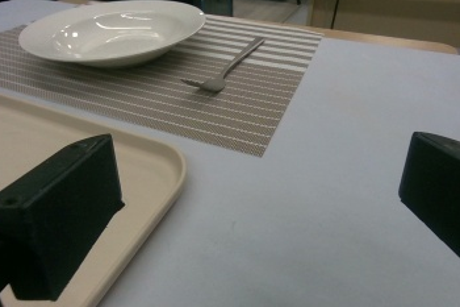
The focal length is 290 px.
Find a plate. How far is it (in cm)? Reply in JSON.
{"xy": [112, 30], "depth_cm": 39.9}
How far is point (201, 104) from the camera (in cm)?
27.4
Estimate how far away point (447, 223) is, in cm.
7.4
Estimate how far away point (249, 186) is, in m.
0.20
